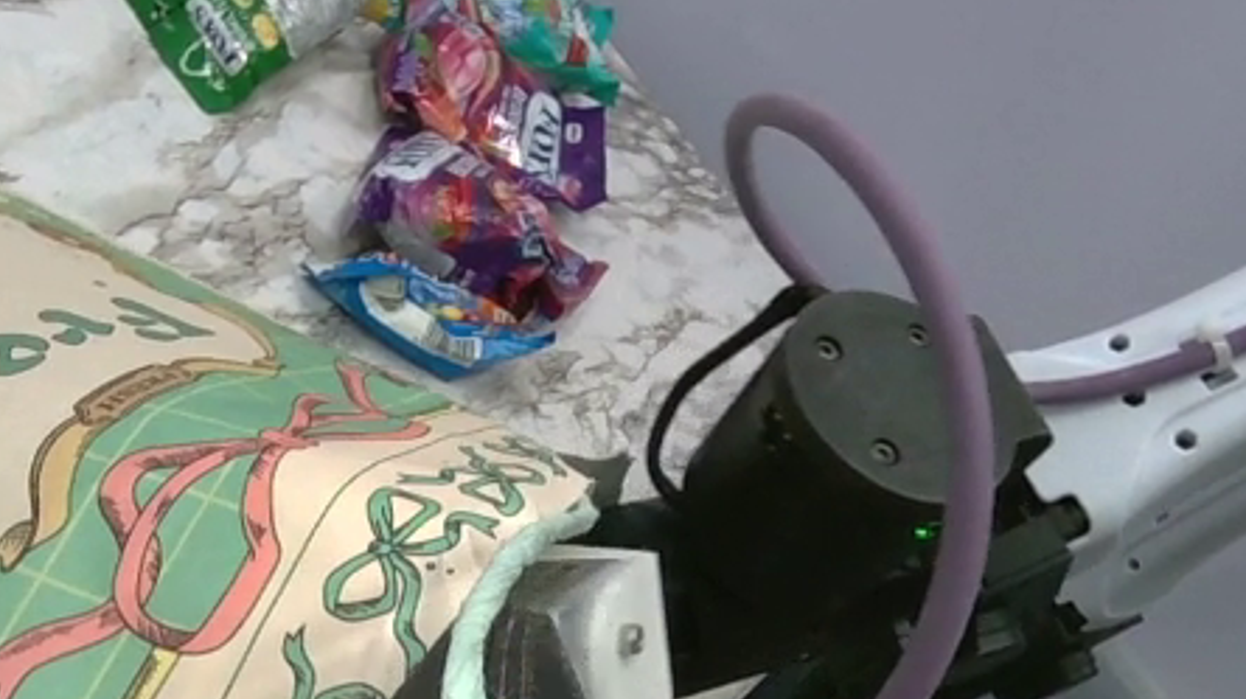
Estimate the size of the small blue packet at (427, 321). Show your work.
Actual size: about 11.1 cm
Opposite edges: (307, 262), (506, 360)
Size in pixels = sqrt((506 - 307)^2 + (360 - 262)^2) = 222 px
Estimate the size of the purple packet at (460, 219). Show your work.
Actual size: about 12.9 cm
Opposite edges: (374, 162), (579, 299)
Size in pixels = sqrt((579 - 374)^2 + (299 - 162)^2) = 247 px
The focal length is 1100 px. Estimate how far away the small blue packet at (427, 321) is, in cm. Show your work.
Depth = focal length * actual size / size in pixels = 1100 * 11.1 / 222 = 55.0 cm
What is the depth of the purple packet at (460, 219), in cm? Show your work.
Depth = focal length * actual size / size in pixels = 1100 * 12.9 / 247 = 57.4 cm
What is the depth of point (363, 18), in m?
0.69
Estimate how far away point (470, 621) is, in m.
0.13
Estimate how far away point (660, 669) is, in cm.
19.6
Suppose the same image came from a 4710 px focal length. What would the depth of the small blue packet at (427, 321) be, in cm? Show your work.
Depth = focal length * actual size / size in pixels = 4710 * 11.1 / 222 = 235.5 cm
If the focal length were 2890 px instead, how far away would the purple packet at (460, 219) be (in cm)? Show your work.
Depth = focal length * actual size / size in pixels = 2890 * 12.9 / 247 = 150.9 cm
